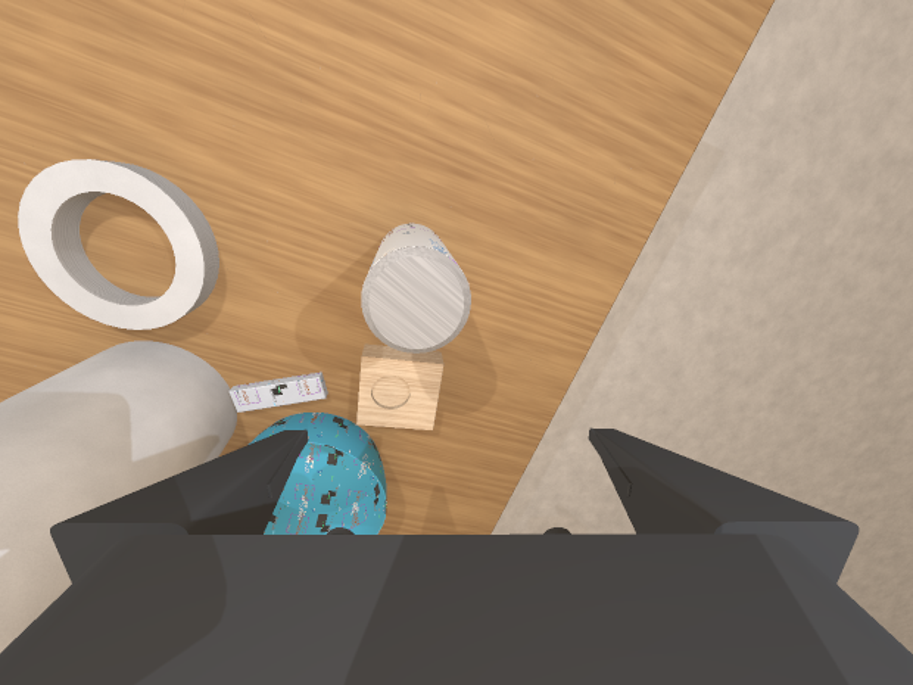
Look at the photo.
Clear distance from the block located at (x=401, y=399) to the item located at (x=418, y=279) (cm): 5.1cm
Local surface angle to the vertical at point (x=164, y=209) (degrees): 90°
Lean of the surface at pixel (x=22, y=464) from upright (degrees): 0°
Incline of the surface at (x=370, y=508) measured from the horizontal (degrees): 79°
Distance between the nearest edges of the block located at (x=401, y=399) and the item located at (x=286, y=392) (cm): 2.9cm
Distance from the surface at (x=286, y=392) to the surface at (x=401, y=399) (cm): 9.9cm
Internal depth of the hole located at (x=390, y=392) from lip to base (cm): 0.5cm
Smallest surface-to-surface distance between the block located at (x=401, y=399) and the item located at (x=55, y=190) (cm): 12.4cm
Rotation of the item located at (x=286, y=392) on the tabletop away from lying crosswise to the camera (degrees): 7°
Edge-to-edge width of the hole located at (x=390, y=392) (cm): 3.3cm
